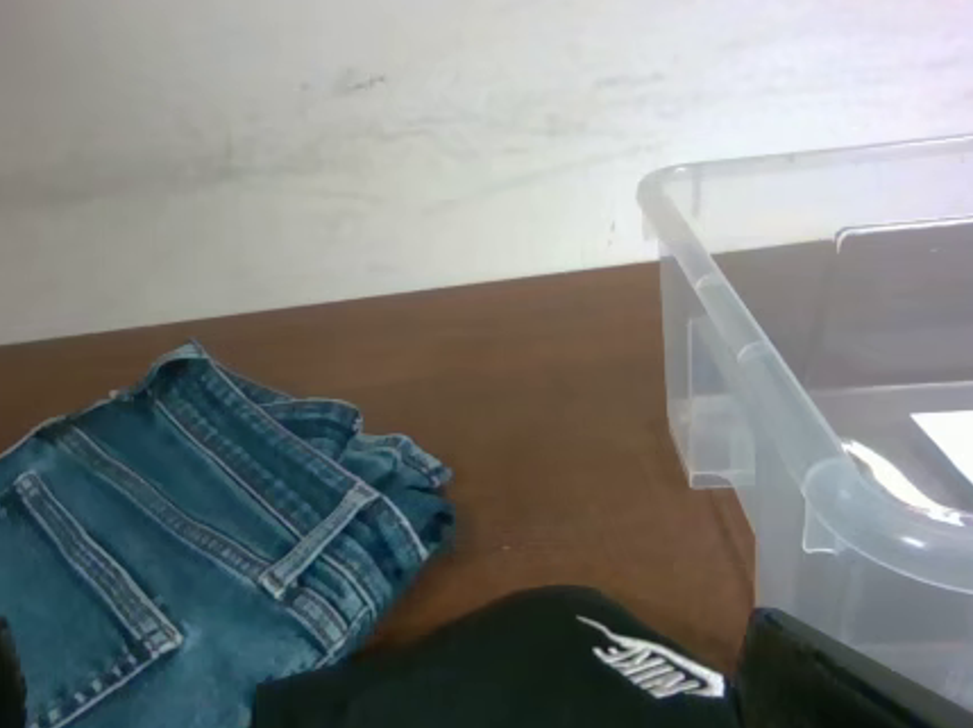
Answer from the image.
Which half of a non-mirrored copy of this photo contains the white logo at (x=647, y=663), left or right?
=> right
To slip past the pocket denim at (x=193, y=536) without contact, should the gripper travel along the left or right part of the frame?
=> right
Relative to the pocket denim at (x=193, y=536), does the white logo at (x=647, y=663) belong to the background or the foreground of the shot?
=> the foreground
If a point cloud filter discards everything beyond a cutoff distance, which of the white logo at (x=647, y=663) or the pocket denim at (x=193, y=536) could survive while the other is cut?
=> the white logo
Scanning the image from right to left, is the pocket denim at (x=193, y=536) passed before the white logo at (x=647, y=663)?
=> no
